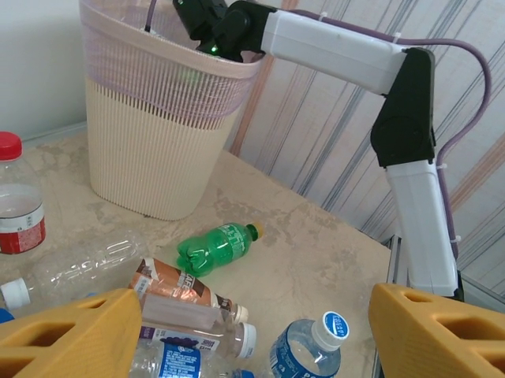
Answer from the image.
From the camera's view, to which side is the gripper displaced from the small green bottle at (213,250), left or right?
right
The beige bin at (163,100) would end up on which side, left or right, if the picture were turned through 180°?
right
